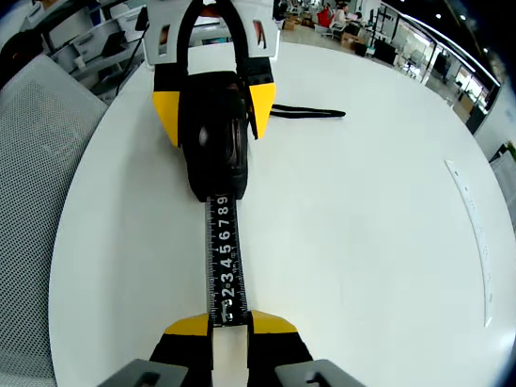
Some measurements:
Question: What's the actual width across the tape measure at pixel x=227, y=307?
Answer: 0.9 inches

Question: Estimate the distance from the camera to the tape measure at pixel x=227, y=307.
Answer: 4.6 inches

